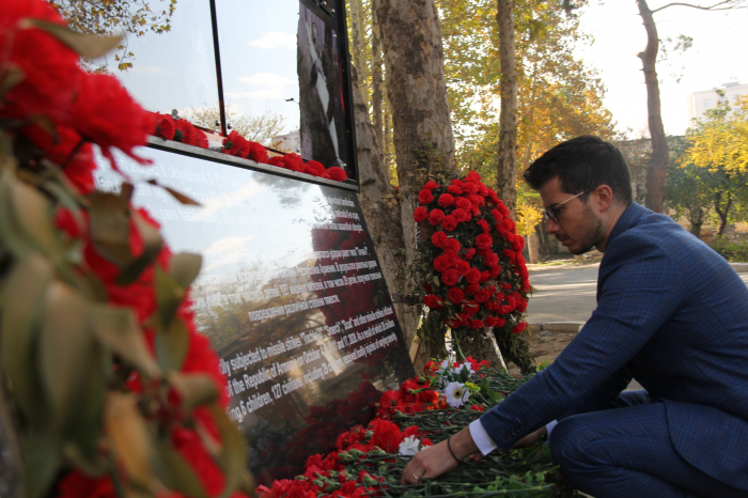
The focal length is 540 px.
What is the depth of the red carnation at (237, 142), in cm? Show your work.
Edge pixels: (224, 140), (249, 147)
Physical span ≈ 12.0 cm
Span in the image = √((249 − 224)² + (147 − 140)²) = 26 px
Distance from the camera = focal length × physical span ÷ span in the image = 540 × 12.0 ÷ 26 = 249.2 cm
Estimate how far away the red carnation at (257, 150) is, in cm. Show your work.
Edge pixels: (258, 142), (258, 162)
Physical span ≈ 9.6 cm
Span in the image = 162 − 142 = 20 px
Distance from the camera = focal length × physical span ÷ span in the image = 540 × 9.6 ÷ 20 = 259.2 cm
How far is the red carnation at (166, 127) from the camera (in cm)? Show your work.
Edge pixels: (165, 114), (165, 139)
Physical span ≈ 9.7 cm
Span in the image = 139 − 114 = 25 px
Distance from the camera = focal length × physical span ÷ span in the image = 540 × 9.7 ÷ 25 = 209.5 cm
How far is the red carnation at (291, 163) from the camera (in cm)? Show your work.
Edge pixels: (283, 162), (304, 162)
Physical span ≈ 11.3 cm
Span in the image = 304 − 283 = 21 px
Distance from the camera = focal length × physical span ÷ span in the image = 540 × 11.3 ÷ 21 = 290.6 cm
